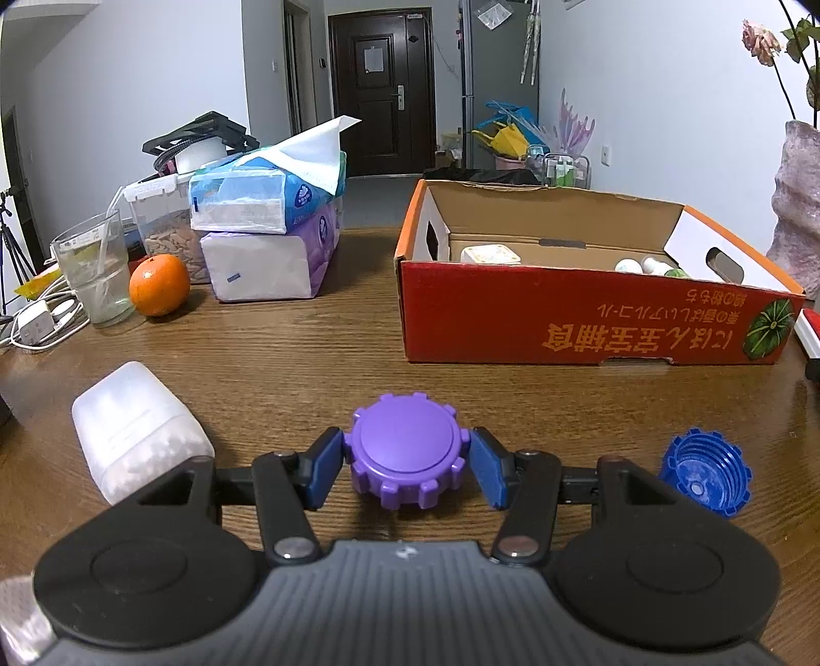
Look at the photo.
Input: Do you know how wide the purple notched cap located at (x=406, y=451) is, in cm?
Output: Just about 4.6cm.
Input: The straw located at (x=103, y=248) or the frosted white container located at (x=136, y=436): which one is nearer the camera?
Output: The frosted white container, it seems.
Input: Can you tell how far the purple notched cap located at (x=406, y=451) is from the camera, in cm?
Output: About 13.9cm.
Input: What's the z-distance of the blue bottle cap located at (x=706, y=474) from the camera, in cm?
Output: Looks like 14.5cm.
